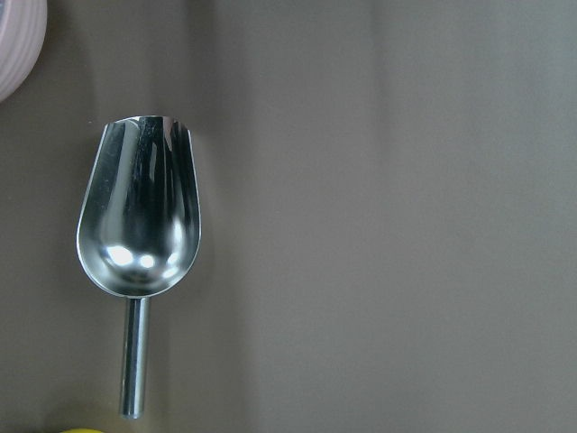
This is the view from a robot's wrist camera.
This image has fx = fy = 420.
From this vantage point, how far off is the spot at (486, 148)?
A) 136.8cm
B) 34.4cm
C) 17.2cm
D) 68.6cm
B
For the log: distance between the spot at (99, 242) and the steel ice scoop at pixel (140, 225)?
A) 3.4cm
B) 1.7cm
A
What's the depth of the steel ice scoop at pixel (140, 225) in this frame?
A) 17.1cm
B) 33.3cm
B
So how far is the spot at (319, 133) from the spot at (218, 251)?
A) 8.6cm
B) 20.5cm
C) 13.3cm
C
How far away does the spot at (196, 270) sit from the point where this was shot?
A) 173.3cm
B) 79.5cm
C) 36.4cm
D) 16.7cm
C
